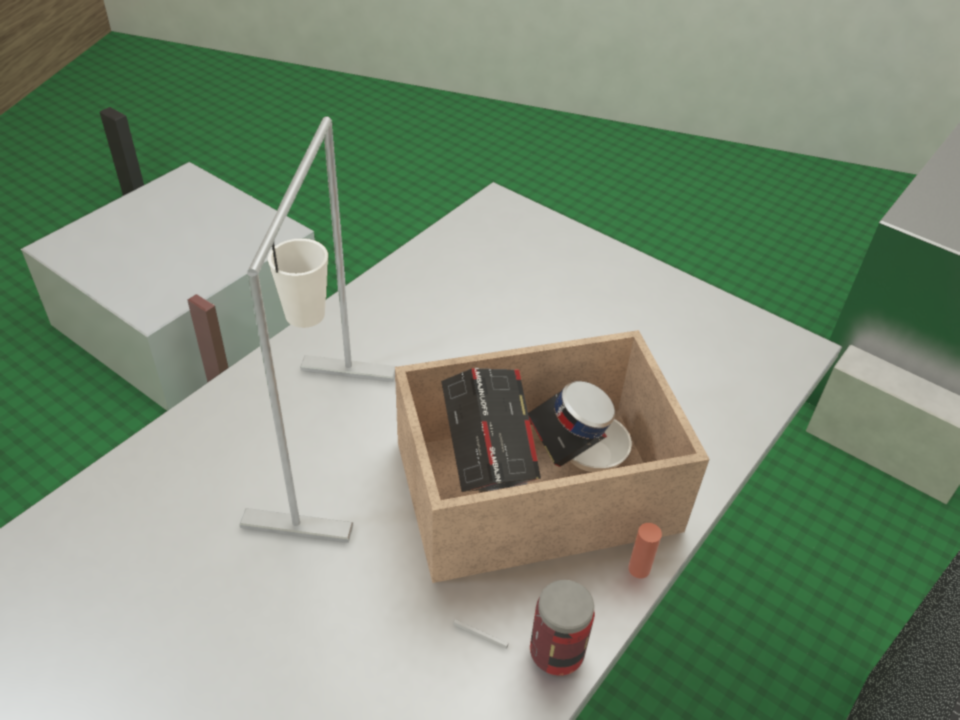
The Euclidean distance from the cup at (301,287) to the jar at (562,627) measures 51.3 cm.
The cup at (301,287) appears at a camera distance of 108.8 cm.
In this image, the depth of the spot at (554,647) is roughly 112.3 cm.
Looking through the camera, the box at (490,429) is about 119.8 cm away.
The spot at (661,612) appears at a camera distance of 219.5 cm.
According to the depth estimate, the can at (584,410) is 130.1 cm from the camera.
